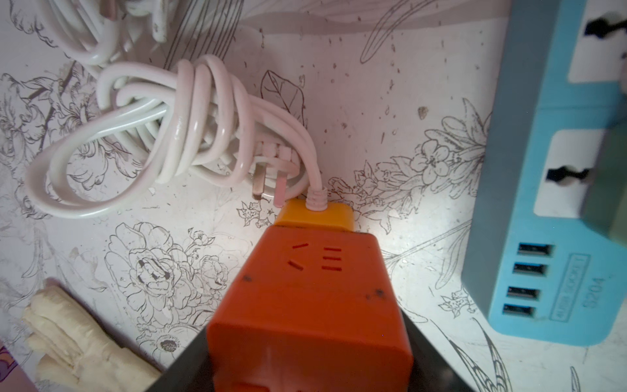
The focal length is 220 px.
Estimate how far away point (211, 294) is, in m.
0.20
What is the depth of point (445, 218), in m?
0.13
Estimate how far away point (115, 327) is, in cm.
25.1
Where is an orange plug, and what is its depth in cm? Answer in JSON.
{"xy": [305, 328], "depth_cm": 6.5}
